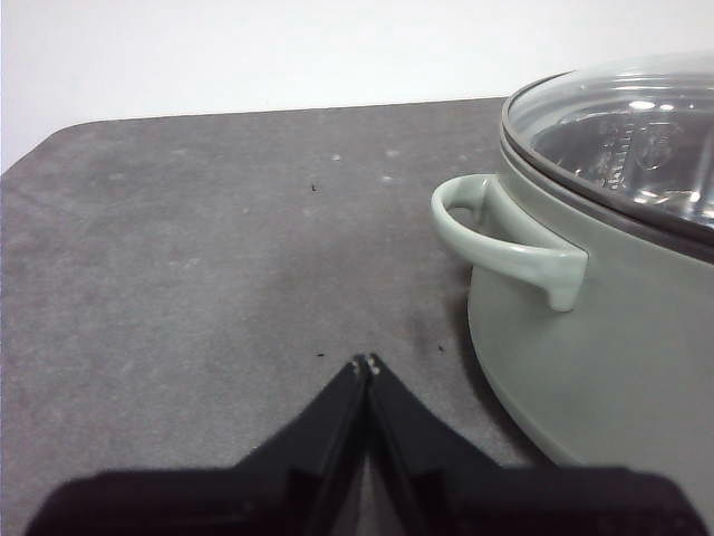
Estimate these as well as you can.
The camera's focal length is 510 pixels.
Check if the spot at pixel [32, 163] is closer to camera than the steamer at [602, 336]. No.
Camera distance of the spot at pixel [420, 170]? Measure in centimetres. 53
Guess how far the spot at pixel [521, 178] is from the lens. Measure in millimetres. 194
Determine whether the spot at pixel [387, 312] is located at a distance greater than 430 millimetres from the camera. No.
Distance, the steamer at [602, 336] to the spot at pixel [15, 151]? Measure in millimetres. 806
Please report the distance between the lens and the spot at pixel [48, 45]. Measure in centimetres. 65
